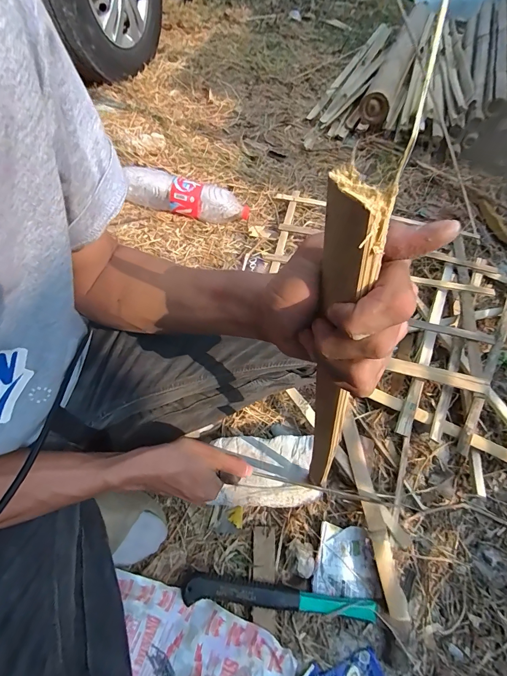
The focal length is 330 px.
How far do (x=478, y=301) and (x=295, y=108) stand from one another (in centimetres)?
88.4

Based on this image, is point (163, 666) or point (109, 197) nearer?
point (109, 197)

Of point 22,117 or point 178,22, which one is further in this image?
point 178,22

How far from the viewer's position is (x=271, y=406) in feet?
2.085

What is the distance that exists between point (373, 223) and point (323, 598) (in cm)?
56.3

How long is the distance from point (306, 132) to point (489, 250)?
0.655 metres

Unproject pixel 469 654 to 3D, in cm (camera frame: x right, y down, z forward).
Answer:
(31.1, 45.7, 47.3)

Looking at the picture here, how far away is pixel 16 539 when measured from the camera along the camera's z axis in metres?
0.295

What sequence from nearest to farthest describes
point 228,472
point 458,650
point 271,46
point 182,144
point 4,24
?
point 4,24 → point 228,472 → point 458,650 → point 182,144 → point 271,46

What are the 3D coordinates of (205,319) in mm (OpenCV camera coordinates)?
(-40, -15, 274)

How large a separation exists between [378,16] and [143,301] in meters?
2.133

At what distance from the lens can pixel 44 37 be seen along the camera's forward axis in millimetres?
158

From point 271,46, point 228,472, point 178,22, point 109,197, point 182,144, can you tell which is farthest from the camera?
point 178,22

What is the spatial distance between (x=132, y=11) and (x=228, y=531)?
1626mm

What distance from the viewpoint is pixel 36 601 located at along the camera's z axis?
26.1cm

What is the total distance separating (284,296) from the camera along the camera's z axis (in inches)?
7.32

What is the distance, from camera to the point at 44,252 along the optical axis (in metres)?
0.204

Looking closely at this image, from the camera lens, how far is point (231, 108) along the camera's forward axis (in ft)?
3.761

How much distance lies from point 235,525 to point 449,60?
1637 millimetres

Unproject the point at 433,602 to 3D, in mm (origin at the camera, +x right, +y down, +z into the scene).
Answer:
(276, 406, 503)

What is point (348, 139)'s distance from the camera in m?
1.030

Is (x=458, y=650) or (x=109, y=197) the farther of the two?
(x=458, y=650)

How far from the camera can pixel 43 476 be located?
0.318 m
